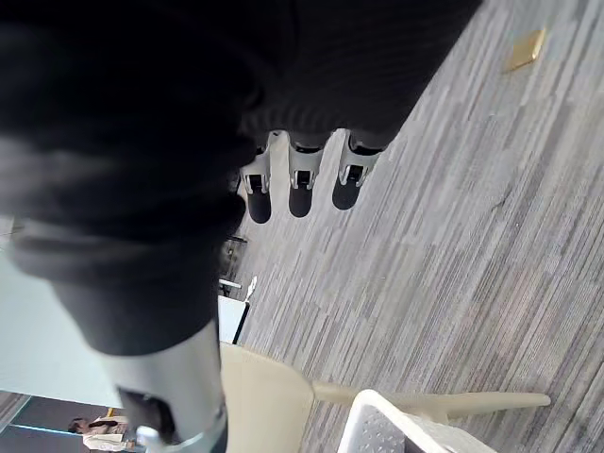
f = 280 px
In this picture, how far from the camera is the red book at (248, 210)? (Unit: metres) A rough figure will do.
Not visible.
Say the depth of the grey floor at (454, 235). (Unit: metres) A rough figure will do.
0.94 m.
